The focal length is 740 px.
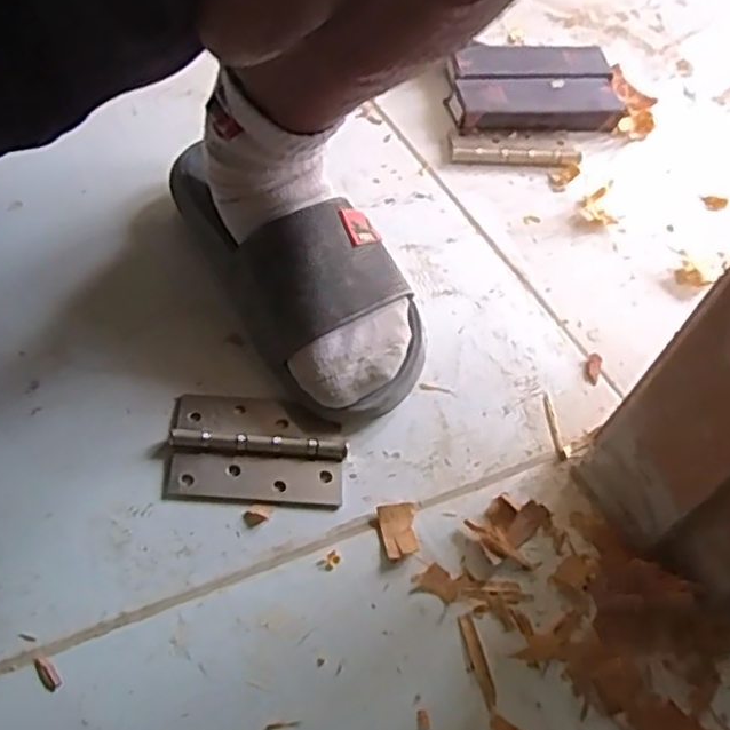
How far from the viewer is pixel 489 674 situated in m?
0.373

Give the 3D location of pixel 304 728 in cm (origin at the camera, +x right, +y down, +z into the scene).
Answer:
(-2.9, 17.5, 33.8)

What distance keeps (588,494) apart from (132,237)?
35.9 cm

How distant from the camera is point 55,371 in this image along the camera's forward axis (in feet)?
1.490

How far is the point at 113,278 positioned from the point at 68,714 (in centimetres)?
30.2

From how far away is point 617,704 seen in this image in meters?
0.373

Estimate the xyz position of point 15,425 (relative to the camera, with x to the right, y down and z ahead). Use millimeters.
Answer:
(-212, 35, 423)

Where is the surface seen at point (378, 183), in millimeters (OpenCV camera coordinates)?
(7, -143, 624)

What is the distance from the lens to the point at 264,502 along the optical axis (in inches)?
16.32

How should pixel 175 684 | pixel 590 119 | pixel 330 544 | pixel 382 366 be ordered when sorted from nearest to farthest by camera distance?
pixel 175 684 → pixel 330 544 → pixel 382 366 → pixel 590 119

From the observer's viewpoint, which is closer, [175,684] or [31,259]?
[175,684]

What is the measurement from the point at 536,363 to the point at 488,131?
24.3cm

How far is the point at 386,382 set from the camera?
1.483ft

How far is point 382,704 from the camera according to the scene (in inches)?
13.92

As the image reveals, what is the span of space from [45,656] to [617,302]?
44.9cm

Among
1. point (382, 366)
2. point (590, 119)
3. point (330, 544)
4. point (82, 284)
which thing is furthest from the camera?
point (590, 119)

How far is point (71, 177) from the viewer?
1.894 ft

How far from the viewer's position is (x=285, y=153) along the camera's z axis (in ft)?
1.388

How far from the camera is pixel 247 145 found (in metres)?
0.426

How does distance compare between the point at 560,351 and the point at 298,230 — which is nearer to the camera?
the point at 298,230

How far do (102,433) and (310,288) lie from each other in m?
0.153

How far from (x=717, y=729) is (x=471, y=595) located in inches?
5.17
